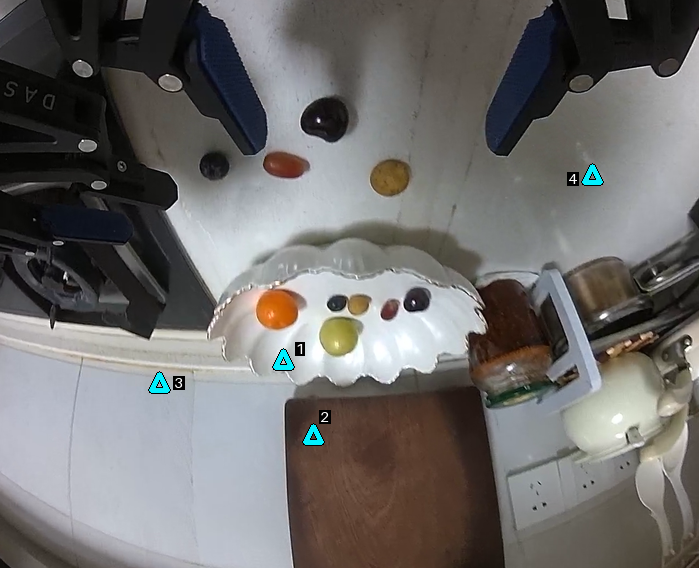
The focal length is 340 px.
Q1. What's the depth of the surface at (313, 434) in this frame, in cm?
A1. 40.7 centimeters.

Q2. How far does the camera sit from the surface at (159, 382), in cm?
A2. 46.9 centimeters.

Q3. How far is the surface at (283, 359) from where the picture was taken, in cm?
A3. 43.6 centimeters.

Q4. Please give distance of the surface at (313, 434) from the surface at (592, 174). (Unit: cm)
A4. 43.4 centimeters.

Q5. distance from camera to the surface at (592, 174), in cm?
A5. 24.5 centimeters.

